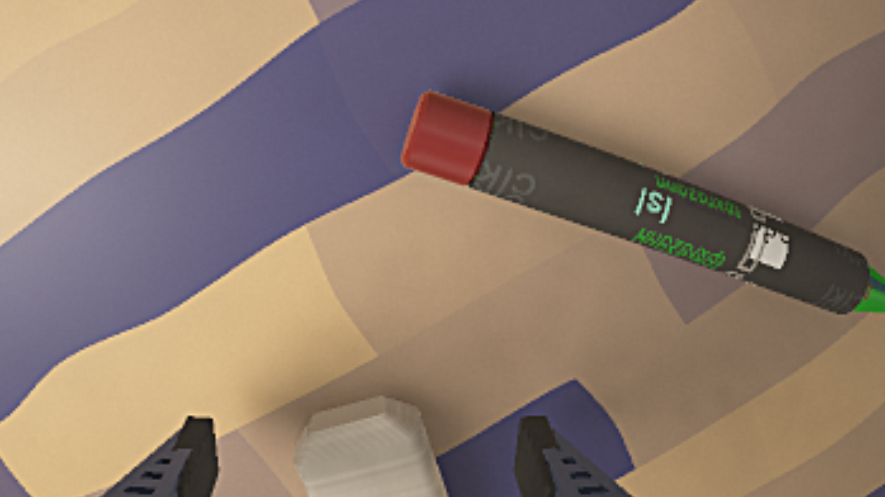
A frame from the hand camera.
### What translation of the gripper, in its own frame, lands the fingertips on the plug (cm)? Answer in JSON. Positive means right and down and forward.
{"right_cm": 0.3, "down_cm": 1.1, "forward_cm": -0.1}

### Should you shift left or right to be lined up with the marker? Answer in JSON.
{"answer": "right"}

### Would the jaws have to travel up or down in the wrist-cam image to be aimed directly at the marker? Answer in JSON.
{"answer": "up"}

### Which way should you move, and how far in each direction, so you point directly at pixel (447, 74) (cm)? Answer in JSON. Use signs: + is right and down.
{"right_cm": 1.6, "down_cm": -7.8}

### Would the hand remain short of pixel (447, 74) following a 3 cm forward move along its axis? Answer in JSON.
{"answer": false}

